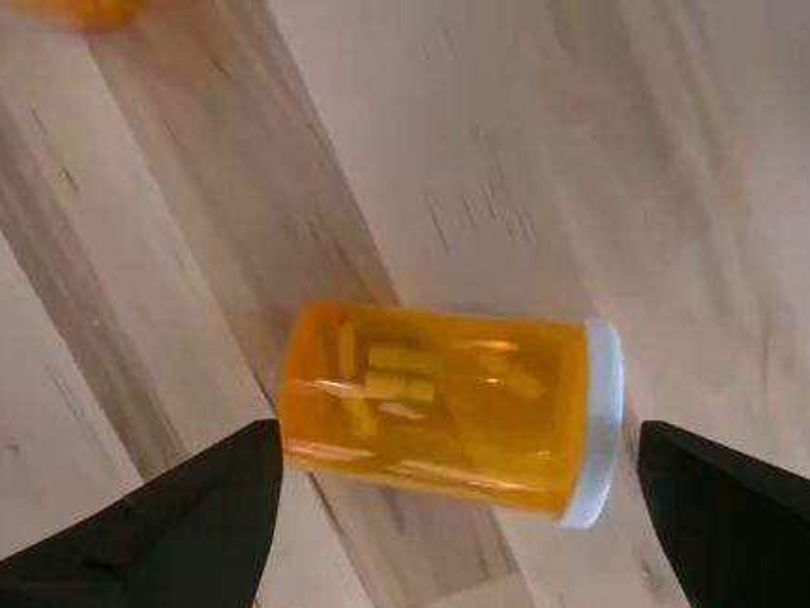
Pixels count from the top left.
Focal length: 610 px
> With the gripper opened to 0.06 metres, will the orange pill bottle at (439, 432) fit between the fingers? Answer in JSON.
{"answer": true}
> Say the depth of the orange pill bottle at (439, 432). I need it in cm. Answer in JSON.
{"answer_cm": 12.9}
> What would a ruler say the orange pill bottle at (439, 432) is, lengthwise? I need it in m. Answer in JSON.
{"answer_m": 0.074}
